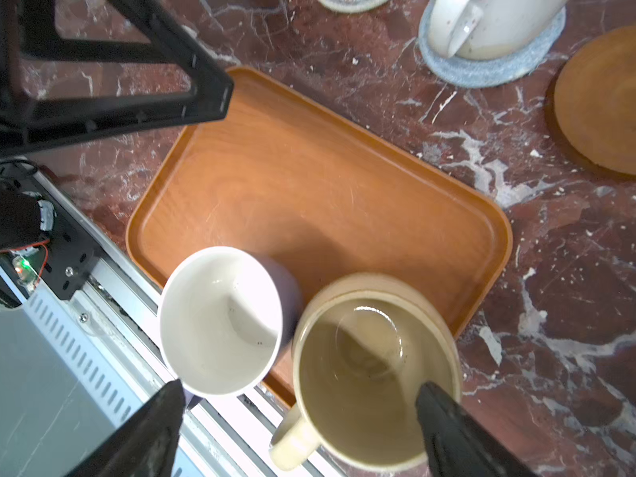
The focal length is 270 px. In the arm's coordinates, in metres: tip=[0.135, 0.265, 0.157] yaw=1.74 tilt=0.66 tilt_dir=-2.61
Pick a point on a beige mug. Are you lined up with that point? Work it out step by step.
Beige mug: pixel (375, 372)
Spot straight below the gripper: (336, 329)
Offset right in the image ≈ 0.030 m
Offset up in the image ≈ -0.031 m
Image right, in the arm's axes = (cos(yaw), sin(yaw)) = (cos(1.74), sin(1.74)) = (-0.168, 0.986)
Image up, in the arm's axes = (-sin(yaw), cos(yaw)) = (-0.986, -0.168)
Move = offset right · image right + offset up · image up = 0.030 · (-0.168, 0.986) + (-0.031) · (-0.986, -0.168) = (0.026, 0.035) m
Goal = tip + move = (0.135, 0.265) + (0.026, 0.035) = (0.161, 0.300) m
Distance to move = √(0.026² + 0.035²) = 0.044 m
Lined up (within 0.02 m)? 0.044 ≥ 0.02, so no
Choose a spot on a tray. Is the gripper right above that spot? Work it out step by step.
Tray: pixel (317, 165)
Spot straight below the gripper: (336, 329)
Offset right in the image ≈ -0.015 m
Offset up in the image ≈ 0.137 m
Image right, in the arm's axes = (cos(yaw), sin(yaw)) = (cos(1.74), sin(1.74)) = (-0.168, 0.986)
Image up, in the arm's axes = (-sin(yaw), cos(yaw)) = (-0.986, -0.168)
Move = offset right · image right + offset up · image up = -0.015 · (-0.168, 0.986) + 0.137 · (-0.986, -0.168) = (-0.133, -0.038) m
Goal = tip + move = (0.135, 0.265) + (-0.133, -0.038) = (0.002, 0.227) m
Distance to move = √((-0.133)² + (-0.038)²) = 0.138 m
Lined up (within 0.02 m)? 0.138 ≥ 0.02, so no
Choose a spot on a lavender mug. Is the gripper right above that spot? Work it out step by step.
Lavender mug: pixel (220, 320)
Spot straight below the gripper: (336, 329)
Offset right in the image ≈ -0.099 m
Offset up in the image ≈ 0.005 m
Image right, in the arm's axes = (cos(yaw), sin(yaw)) = (cos(1.74), sin(1.74)) = (-0.168, 0.986)
Image up, in the arm's axes = (-sin(yaw), cos(yaw)) = (-0.986, -0.168)
Move = offset right · image right + offset up · image up = -0.099 · (-0.168, 0.986) + 0.005 · (-0.986, -0.168) = (0.012, -0.098) m
Goal = tip + move = (0.135, 0.265) + (0.012, -0.098) = (0.147, 0.167) m
Distance to move = √(0.012² + (-0.098)²) = 0.099 m
Lined up (within 0.02 m)? 0.099 ≥ 0.02, so no
